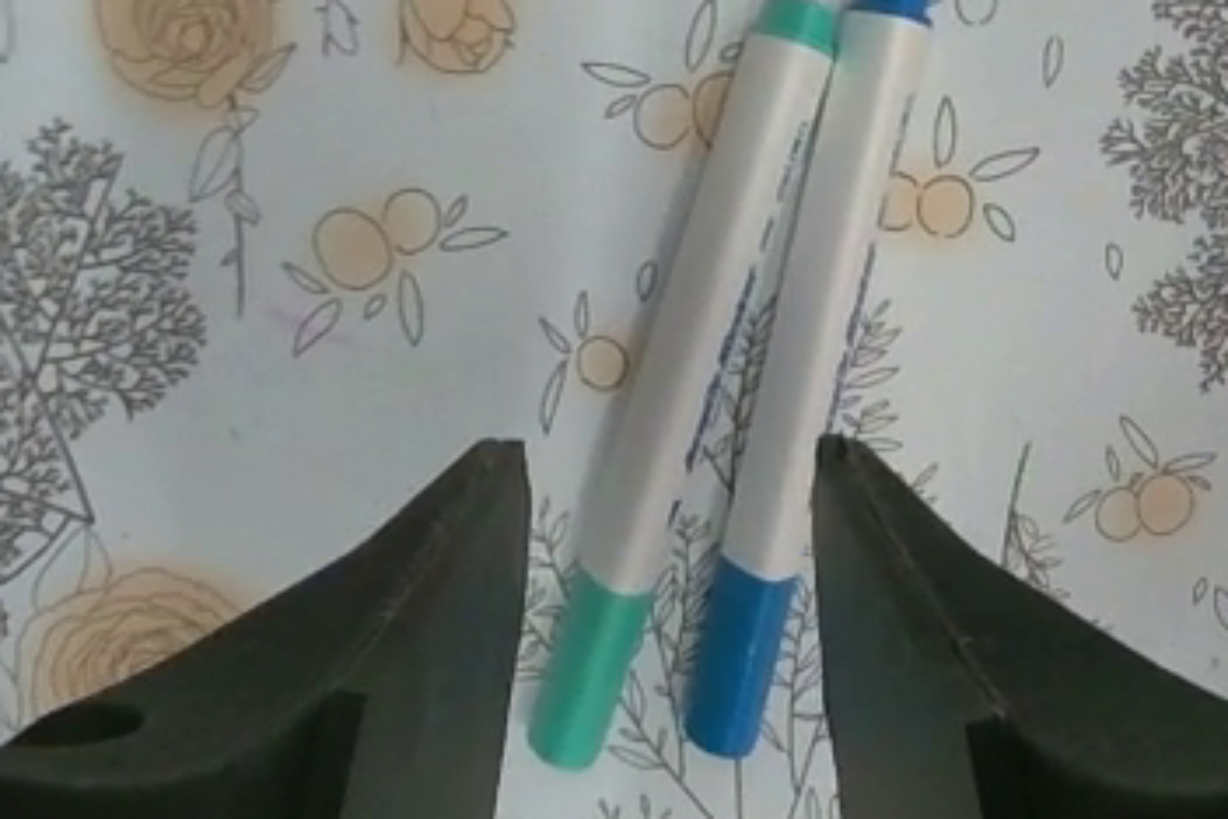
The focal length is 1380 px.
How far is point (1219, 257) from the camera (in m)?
0.217
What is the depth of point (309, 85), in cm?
20.6
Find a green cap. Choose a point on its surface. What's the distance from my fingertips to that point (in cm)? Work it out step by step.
Where the fingertips would meet: pixel (667, 469), depth ≈ 14.9 cm
Green cap: pixel (603, 624), depth ≈ 21.2 cm
Forward = object depth − fingertip depth = 21.2 − 14.9 = 6.3 cm
Right of the fingertips ≈ -1.0 cm
Down from the fingertips ≈ 3.2 cm
Total distance = √(forward² + right² + down²) = √(6.3² + (-1.0)² + 3.2²) = 7.1 cm
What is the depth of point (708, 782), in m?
0.224
